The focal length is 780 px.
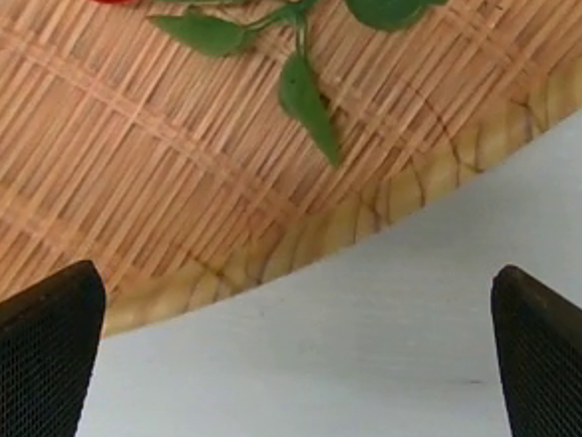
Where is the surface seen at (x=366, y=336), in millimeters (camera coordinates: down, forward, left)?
(41, 273, -27)

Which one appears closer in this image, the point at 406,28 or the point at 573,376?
the point at 573,376

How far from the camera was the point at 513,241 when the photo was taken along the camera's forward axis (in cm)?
25.0

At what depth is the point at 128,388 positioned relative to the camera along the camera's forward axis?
30.0 centimetres

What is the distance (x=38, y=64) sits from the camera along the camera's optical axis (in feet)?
0.759

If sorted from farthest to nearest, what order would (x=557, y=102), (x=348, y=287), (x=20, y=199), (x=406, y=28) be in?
(x=348, y=287) > (x=20, y=199) > (x=406, y=28) > (x=557, y=102)

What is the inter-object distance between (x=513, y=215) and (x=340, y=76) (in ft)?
0.242

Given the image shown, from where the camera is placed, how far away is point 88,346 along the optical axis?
0.143m

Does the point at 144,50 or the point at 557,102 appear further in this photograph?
the point at 144,50

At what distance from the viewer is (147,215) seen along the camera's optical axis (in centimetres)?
23.6

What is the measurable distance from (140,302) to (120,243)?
2.1 cm

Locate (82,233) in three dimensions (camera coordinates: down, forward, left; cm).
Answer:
(0.4, 23.6, 6.2)

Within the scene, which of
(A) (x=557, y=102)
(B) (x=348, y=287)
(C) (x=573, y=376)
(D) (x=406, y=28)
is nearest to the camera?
(C) (x=573, y=376)

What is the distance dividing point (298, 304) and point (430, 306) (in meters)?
0.045

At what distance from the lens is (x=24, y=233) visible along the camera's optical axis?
9.23 inches

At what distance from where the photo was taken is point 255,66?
228 mm

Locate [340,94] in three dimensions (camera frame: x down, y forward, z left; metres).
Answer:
(-0.036, 0.222, -0.014)

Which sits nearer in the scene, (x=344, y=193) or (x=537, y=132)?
(x=537, y=132)

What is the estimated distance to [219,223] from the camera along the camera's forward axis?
23.3 cm

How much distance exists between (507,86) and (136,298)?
120 millimetres

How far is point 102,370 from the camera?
298 millimetres

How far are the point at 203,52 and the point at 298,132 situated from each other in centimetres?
3.6

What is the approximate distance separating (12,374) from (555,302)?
0.080 m
